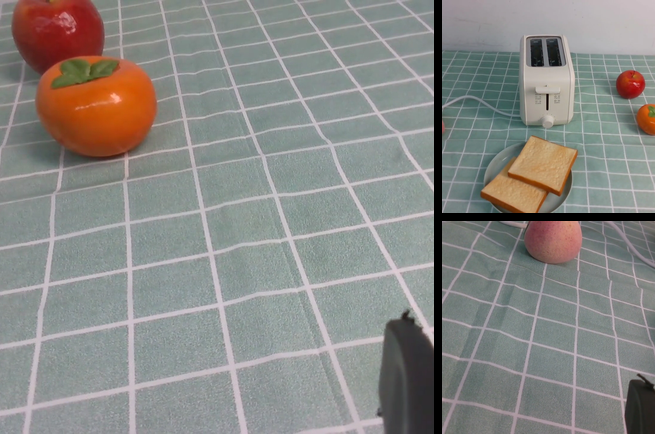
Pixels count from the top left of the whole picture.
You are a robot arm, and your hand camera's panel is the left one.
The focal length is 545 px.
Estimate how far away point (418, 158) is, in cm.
36.4
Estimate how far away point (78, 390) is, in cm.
26.2
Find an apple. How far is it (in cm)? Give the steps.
Location: (57, 31)
Edges: (13, 37), (104, 37)
Apparent span = 104 - 13 = 91 px
Real span ≈ 7.7 cm
Depth = focal length * real span / apparent span = 545 * 7.7 / 91 = 46.1 cm
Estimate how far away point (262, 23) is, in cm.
56.4
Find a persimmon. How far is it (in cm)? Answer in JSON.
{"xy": [96, 106], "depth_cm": 36.5}
